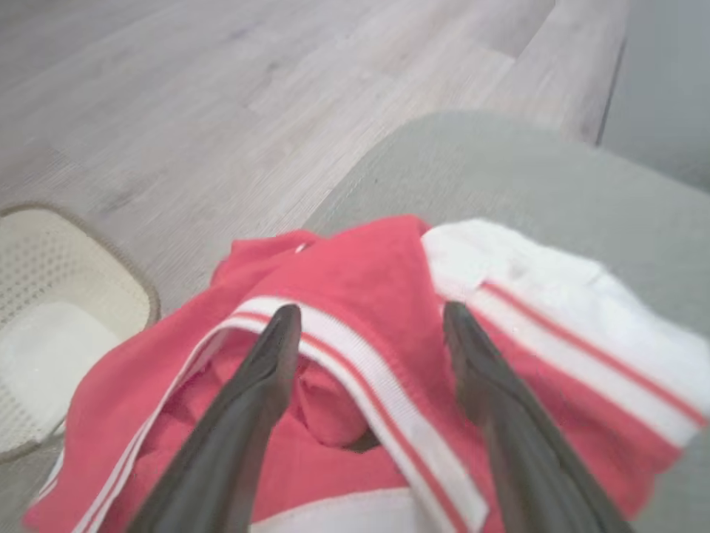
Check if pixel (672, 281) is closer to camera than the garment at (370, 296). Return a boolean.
False

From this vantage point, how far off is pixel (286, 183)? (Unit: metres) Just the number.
0.771

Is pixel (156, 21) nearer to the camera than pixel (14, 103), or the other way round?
pixel (14, 103)

